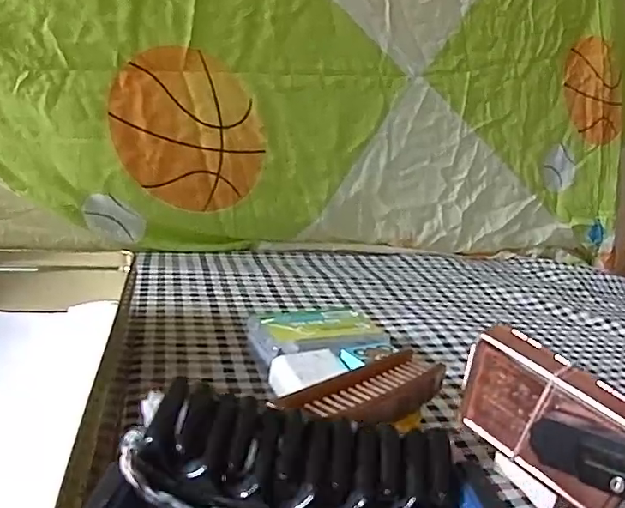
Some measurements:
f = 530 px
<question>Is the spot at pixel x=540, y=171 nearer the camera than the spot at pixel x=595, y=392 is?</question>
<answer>no</answer>
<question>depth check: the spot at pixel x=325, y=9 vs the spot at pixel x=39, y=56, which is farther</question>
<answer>the spot at pixel x=325, y=9</answer>
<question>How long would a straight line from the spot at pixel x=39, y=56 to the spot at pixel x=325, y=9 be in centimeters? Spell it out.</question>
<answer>twenty-eight centimetres</answer>
